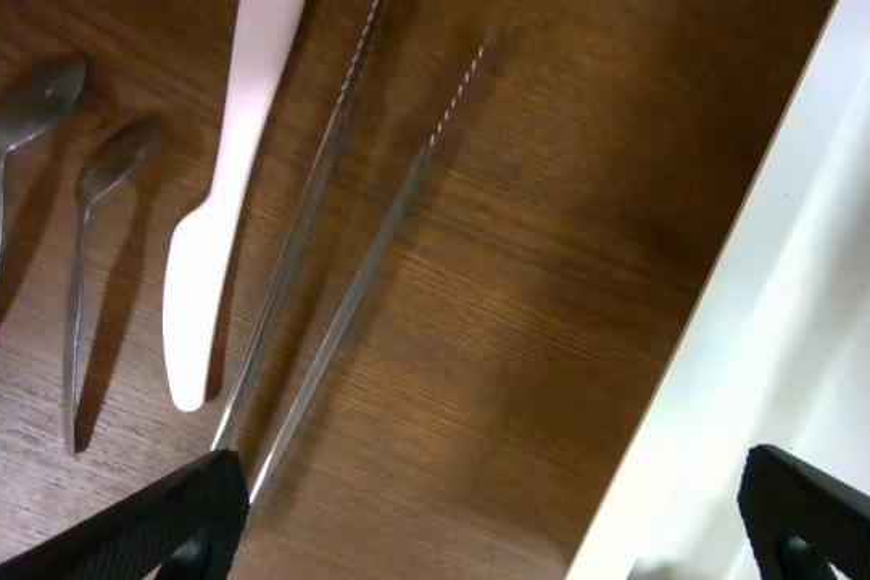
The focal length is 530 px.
Measured at the fingertips, my distance to the white plastic knife @ <190, 339> is 0.156 metres.
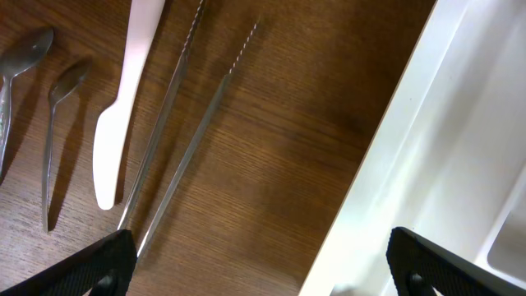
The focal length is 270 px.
Measured at the fingertips, my distance to the white plastic knife @ <110, 123> is 0.159 metres.
